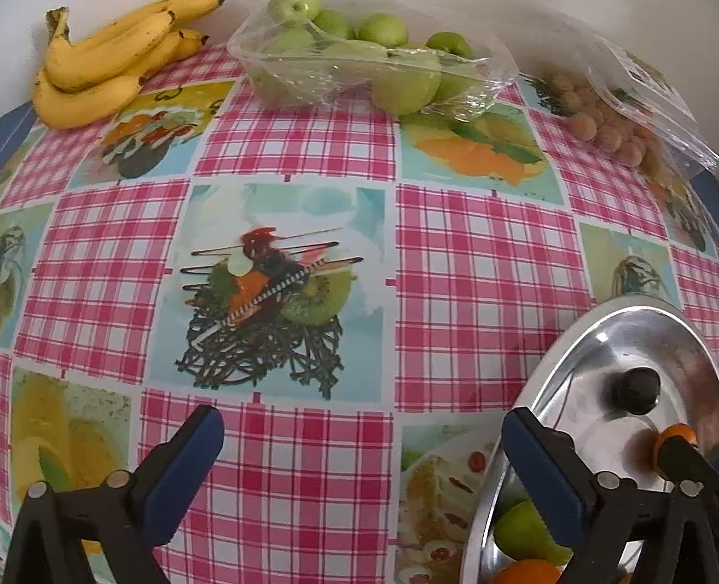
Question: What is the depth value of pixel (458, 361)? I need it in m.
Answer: About 0.151 metres.

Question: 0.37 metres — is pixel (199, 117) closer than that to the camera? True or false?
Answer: True.

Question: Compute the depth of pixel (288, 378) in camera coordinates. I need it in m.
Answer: About 0.143 metres.

